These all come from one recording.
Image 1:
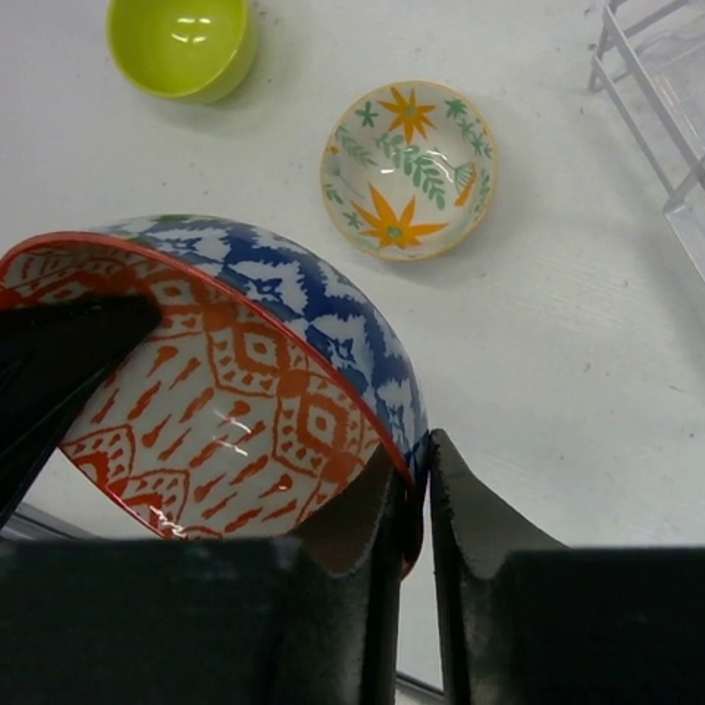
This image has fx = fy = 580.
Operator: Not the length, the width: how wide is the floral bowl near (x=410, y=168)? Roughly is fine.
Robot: Something like 5 inches.
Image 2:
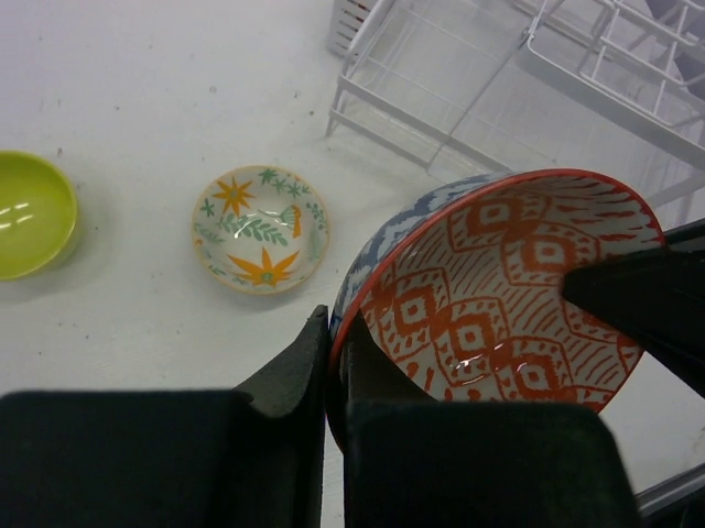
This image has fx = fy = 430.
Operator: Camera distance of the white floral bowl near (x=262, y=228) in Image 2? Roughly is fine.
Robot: Somewhere near 17 inches.
